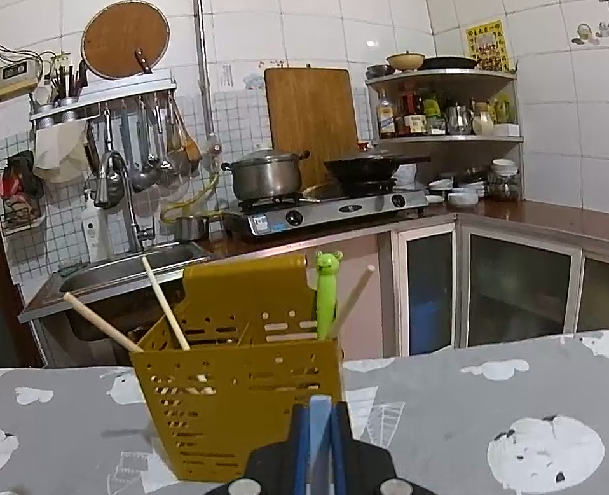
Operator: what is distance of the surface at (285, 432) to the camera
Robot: About 10.4 inches.
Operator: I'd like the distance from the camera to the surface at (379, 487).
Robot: About 2.7 inches.
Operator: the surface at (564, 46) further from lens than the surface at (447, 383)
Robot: Yes.
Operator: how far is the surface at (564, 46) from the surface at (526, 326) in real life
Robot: About 50.4 inches.
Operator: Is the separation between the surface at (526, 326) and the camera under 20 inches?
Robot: No.
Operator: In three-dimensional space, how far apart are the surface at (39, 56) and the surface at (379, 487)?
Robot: About 70.3 inches.
